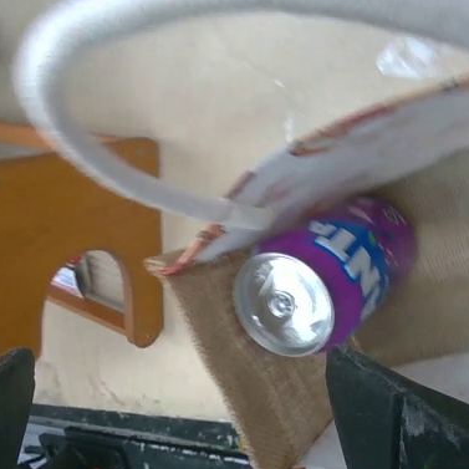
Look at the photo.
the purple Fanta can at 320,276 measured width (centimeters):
5.8
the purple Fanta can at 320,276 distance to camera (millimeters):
219
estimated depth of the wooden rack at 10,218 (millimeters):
313
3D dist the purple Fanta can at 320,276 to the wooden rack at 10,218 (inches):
7.9
